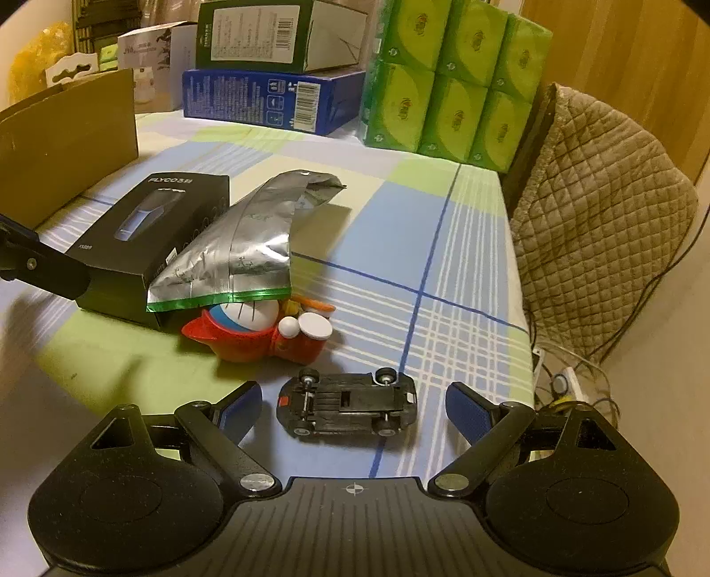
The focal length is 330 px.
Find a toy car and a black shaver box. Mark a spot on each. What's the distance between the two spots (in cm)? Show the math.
Toy car: at (316, 403), depth ≈ 15.2 cm
Black shaver box: at (154, 223), depth ≈ 18.3 cm
Difference in the image plane ≈ 15.0 cm
Depth difference = 18.3 - 15.2 = 3.1 cm
Distance = sqrt(difference in the image plane^2 + depth difference^2) = sqrt(15.0^2 + 3.1^2) = 15.3 cm
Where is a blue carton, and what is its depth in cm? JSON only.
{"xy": [319, 103], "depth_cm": 40.3}
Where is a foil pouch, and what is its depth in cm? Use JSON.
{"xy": [240, 257], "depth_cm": 15.4}
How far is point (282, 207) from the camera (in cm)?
16.9
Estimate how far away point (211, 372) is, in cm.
17.0
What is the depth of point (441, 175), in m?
0.41
